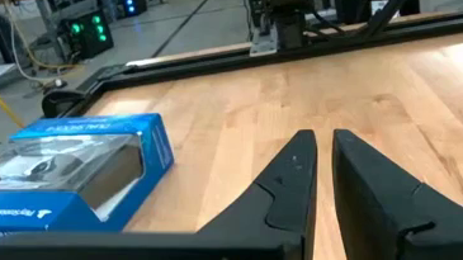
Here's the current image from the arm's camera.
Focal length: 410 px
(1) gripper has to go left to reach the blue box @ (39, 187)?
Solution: Yes
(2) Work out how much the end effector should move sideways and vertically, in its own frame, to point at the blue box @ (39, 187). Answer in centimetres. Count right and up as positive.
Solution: [-22.1, -15.0]
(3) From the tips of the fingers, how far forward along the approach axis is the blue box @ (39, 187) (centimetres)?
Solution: 20.1
